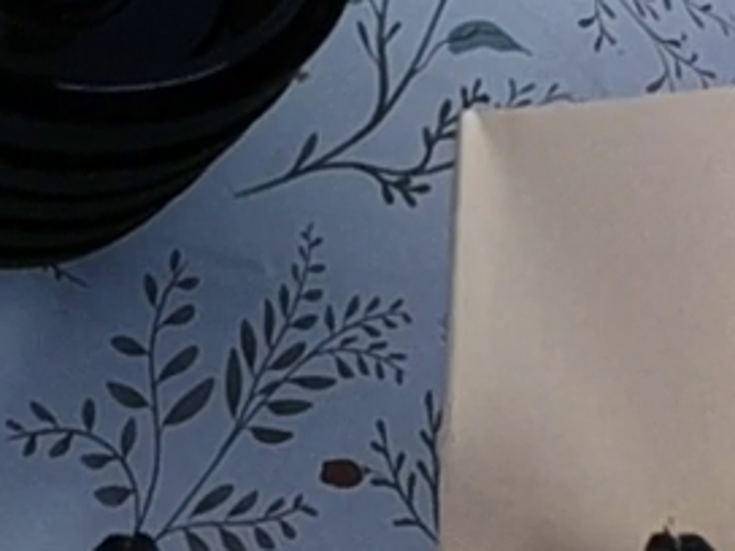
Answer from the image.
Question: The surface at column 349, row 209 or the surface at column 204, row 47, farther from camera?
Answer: the surface at column 349, row 209

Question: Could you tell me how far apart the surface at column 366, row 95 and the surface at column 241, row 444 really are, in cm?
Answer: 8.9 cm

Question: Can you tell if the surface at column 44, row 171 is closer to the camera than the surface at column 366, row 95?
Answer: yes

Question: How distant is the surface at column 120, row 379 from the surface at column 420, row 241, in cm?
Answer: 7.8 cm

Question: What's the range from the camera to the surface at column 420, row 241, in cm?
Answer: 21.4 cm

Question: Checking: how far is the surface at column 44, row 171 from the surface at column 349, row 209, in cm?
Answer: 9.9 cm

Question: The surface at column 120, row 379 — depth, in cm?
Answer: 17.3 cm

